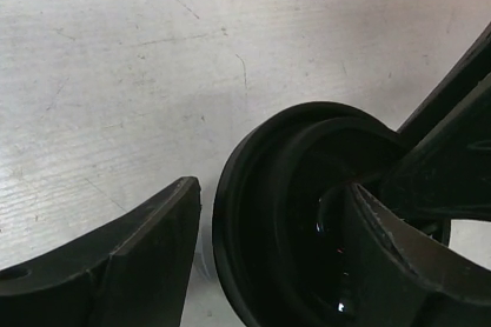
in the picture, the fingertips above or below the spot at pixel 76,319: Above.
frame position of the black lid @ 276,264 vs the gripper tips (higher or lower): Lower.
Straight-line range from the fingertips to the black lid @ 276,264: 2 cm.
